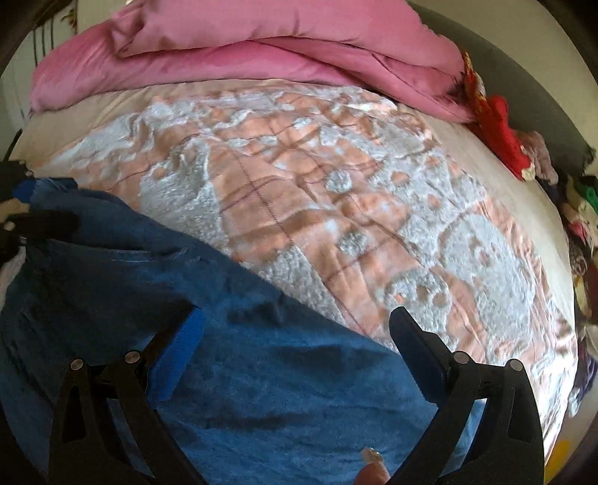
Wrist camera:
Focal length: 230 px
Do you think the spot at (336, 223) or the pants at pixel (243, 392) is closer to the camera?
the pants at pixel (243, 392)
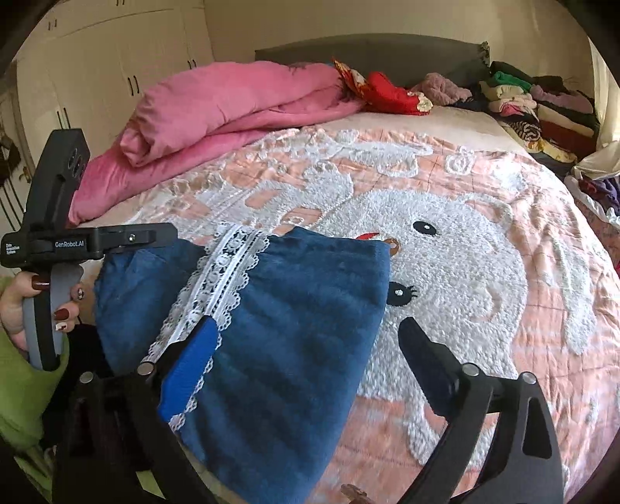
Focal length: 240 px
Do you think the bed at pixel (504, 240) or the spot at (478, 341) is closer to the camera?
the spot at (478, 341)
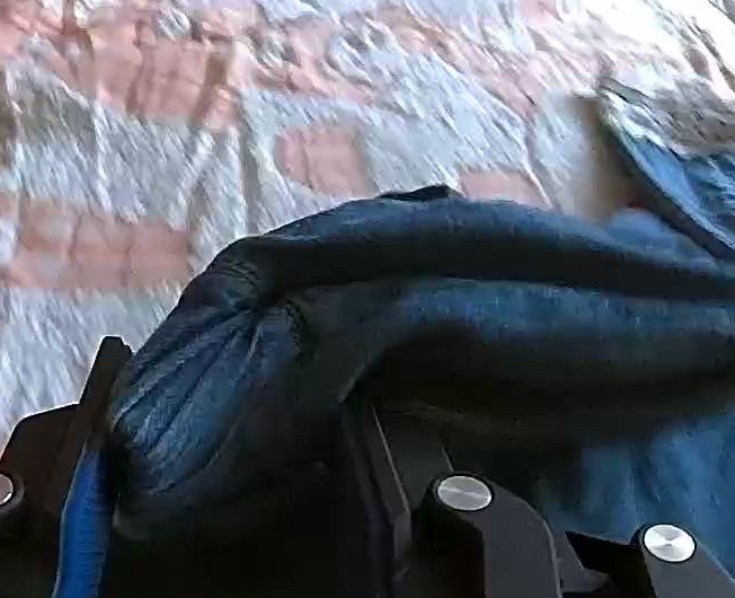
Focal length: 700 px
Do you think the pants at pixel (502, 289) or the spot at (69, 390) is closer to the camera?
the pants at pixel (502, 289)
